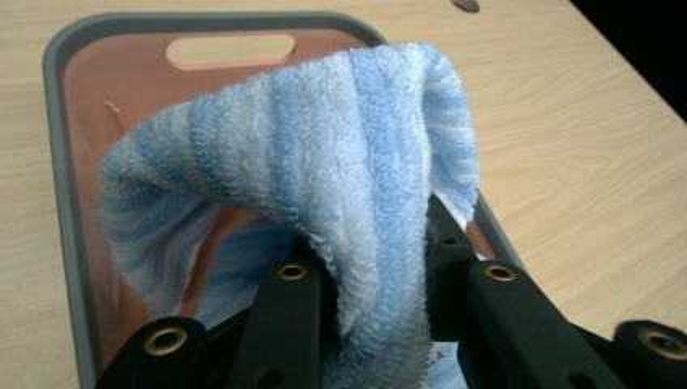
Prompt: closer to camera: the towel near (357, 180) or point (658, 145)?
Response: I'd say the towel near (357, 180).

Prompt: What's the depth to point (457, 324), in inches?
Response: 3.1 in or so.

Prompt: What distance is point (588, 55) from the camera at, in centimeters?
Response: Close to 52.8 cm.

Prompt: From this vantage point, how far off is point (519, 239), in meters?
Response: Point (519, 239) sits about 0.313 m away.

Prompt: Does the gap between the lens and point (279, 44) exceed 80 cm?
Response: no

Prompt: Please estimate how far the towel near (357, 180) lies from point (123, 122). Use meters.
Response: Looks like 0.217 m.

